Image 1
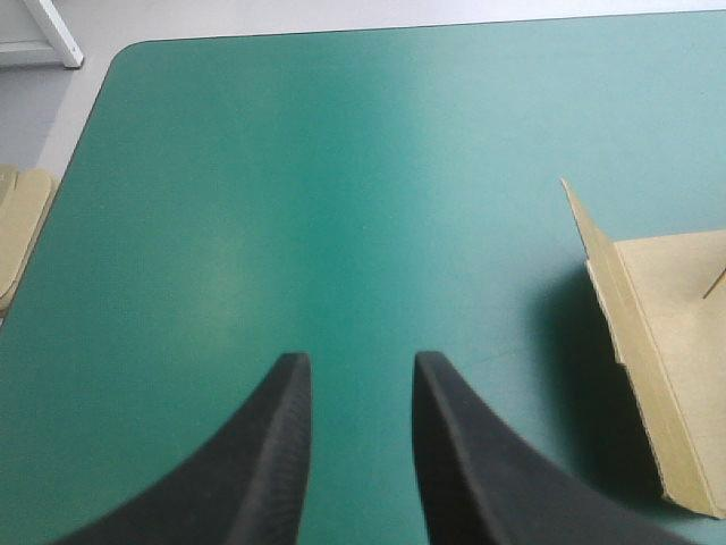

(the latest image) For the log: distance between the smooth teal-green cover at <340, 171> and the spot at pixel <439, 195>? ~84 millimetres
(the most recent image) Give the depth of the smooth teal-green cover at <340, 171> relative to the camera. That's 461 millimetres.
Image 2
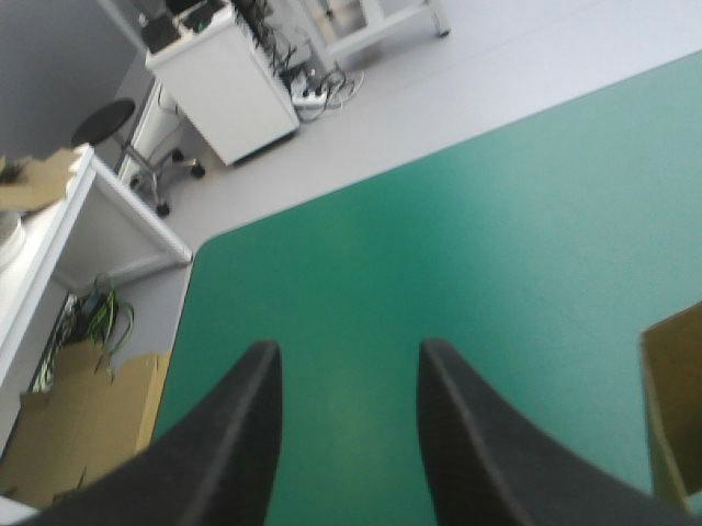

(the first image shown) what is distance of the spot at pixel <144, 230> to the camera 448 millimetres from the camera.
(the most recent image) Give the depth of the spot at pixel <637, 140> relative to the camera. Depth: 540 millimetres.
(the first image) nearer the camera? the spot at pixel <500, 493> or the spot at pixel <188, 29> Closer: the spot at pixel <500, 493>
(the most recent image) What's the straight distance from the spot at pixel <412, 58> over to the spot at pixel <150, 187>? Roughly 1326 millimetres in a straight line.
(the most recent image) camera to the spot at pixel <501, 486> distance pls Roughly 66 millimetres from the viewpoint.
